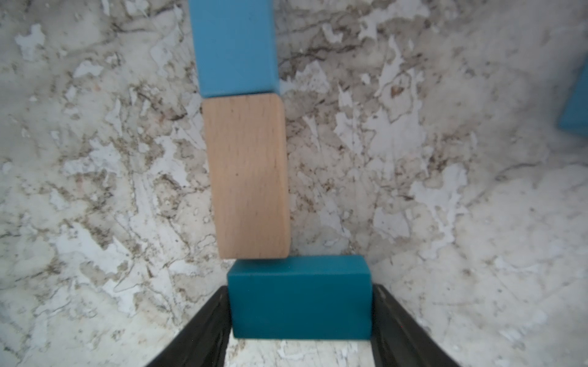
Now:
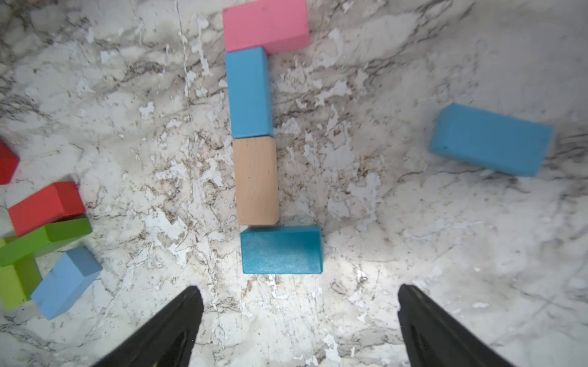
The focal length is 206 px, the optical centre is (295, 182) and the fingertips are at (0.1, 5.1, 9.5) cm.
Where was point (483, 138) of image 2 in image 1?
out of view
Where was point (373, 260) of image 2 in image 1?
[441, 303]
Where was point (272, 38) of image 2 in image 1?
out of view
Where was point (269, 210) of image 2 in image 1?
[274, 234]
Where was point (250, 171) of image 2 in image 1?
[239, 162]
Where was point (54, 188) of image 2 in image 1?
out of view
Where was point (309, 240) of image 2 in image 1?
[350, 289]
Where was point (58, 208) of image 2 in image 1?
out of view
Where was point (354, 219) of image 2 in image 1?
[416, 241]
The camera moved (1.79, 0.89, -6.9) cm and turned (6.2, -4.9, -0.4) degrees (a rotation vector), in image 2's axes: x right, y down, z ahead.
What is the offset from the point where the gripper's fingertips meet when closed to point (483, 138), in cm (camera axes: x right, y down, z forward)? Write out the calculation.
Match in image 1: out of view, so can't triangulate
Estimated depth ≈ 12.7 cm
Right of the camera ≈ 11.6 cm
Down from the camera ≈ -2.5 cm
Offset = (right, down, depth) - fingertips = (11.6, -2.5, 12.7) - (0.1, 5.1, 9.5) = (11.5, -7.6, 3.2) cm
Is that point where the fingertips would close? no
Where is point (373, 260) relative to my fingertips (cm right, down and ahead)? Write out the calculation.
Match in image 1: (441, 303)
Lens distortion: small
Without the rotation = (441, 303) rotated by (-6.2, 4.9, 0.4) degrees = (481, 347)
Disparity in x = 481 - 373 = 108 px
Pixels from centre = 481 - 295 = 186 px
Depth = (focal length × move right - pixels from centre × move ahead) / disparity = (206 × 1.79 - 186 × (-6.9)) / 108 = (368.74 - (-1283.4)) / 108 = 1652.14 / 108 = 15.3 cm
Right of the camera ≈ 5.8 cm
Down from the camera ≈ 5.4 cm
Offset = (right, down, depth) - fingertips = (5.8, 5.4, 15.3) - (0.1, 5.1, 9.5) = (5.7, 0.3, 5.8) cm
Is that point where the fingertips would close? no
